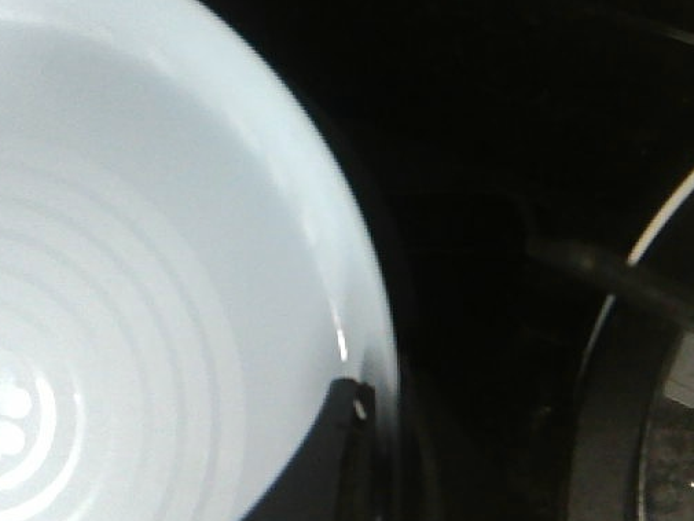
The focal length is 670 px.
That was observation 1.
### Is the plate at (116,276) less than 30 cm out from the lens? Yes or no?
Yes

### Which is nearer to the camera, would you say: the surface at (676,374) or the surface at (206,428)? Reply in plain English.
Pretty sure it's the surface at (676,374).

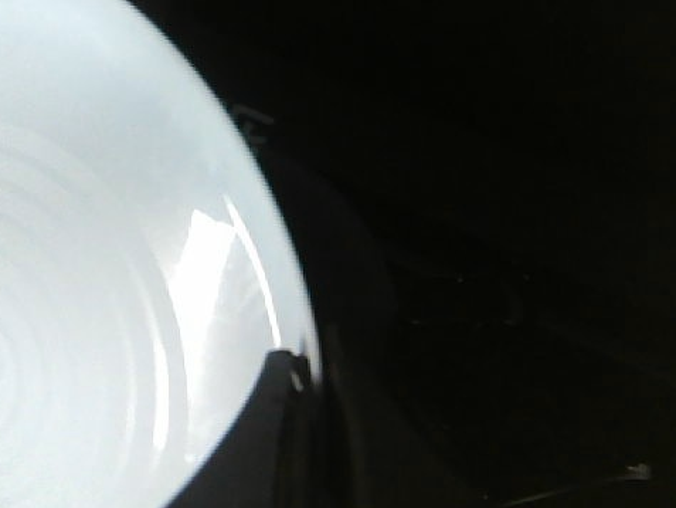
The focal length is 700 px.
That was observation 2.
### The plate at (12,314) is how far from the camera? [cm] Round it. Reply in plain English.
It's 14 cm away.

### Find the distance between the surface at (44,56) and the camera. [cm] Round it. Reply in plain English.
It's 13 cm away.

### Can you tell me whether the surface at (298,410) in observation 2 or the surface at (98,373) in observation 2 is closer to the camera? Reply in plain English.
Should be the surface at (298,410) in observation 2.

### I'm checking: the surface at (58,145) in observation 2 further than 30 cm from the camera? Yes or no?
No

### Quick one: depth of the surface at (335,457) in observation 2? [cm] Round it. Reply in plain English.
That's 9 cm.

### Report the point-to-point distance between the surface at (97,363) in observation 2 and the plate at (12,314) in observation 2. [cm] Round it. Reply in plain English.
Somewhere around 2 cm.

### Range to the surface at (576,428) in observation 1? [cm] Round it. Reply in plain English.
It's roughly 12 cm from the lens.

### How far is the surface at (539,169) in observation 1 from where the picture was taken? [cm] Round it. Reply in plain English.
It's roughly 13 cm from the lens.

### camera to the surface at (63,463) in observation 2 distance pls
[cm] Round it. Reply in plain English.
Somewhere near 14 cm.

